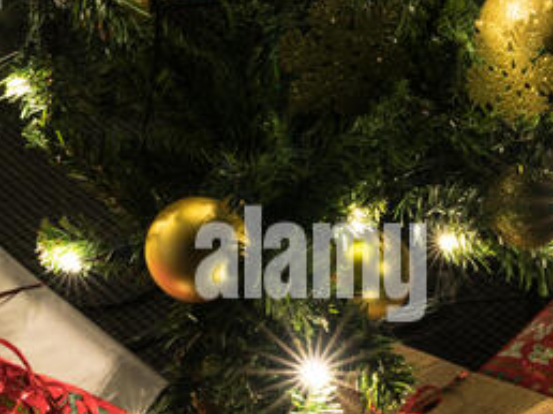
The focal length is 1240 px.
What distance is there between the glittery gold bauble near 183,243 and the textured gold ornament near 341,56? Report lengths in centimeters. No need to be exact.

17

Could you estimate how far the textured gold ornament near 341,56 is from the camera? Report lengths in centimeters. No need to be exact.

82

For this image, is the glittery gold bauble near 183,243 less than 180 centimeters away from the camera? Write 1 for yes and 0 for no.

1

